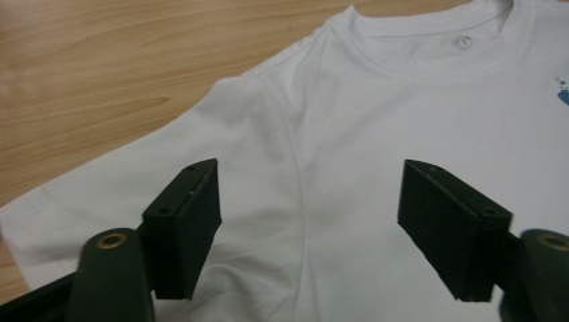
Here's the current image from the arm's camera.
Q: The surface at (x=513, y=15) is how far from the camera? In centimetres, please. Digits only.
A: 22.5
Q: How long would a straight line from the surface at (x=129, y=12) to the surface at (x=112, y=156) be? In centimetres, please. Digits only.
A: 11.4
Q: Give me the range from the camera to the surface at (x=129, y=12). In centimetres, please. Digits only.
A: 19.7
Q: Give me the depth of the surface at (x=31, y=57). In centimetres, please. Digits only.
A: 17.3
Q: how much further is the surface at (x=215, y=77) than the surface at (x=130, y=140) from the cam
In centimetres, please. Digits only.
A: 2.4
Q: distance from camera to the surface at (x=112, y=156)? In centimetres, please. Digits only.
A: 14.5
Q: From the camera, how far is the surface at (x=236, y=140)? In centimetres, please. Digits only.
A: 15.4
